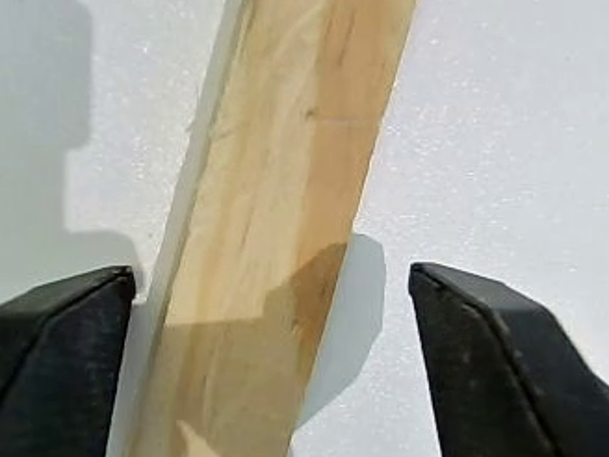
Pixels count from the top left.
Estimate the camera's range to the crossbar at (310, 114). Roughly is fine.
about 10 centimeters
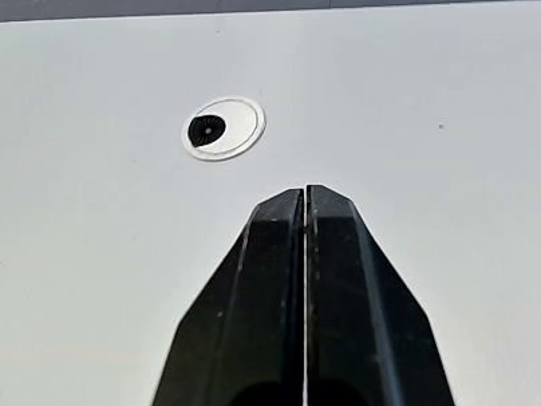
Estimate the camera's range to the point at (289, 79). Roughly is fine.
about 30 centimeters
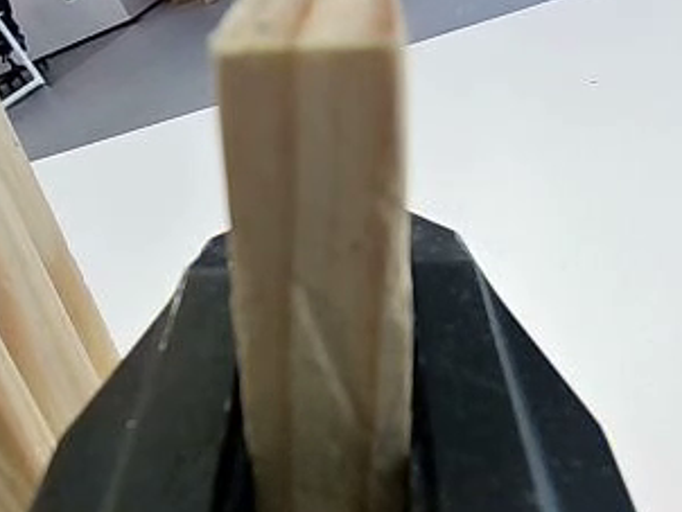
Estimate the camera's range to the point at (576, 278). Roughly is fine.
about 22 centimeters
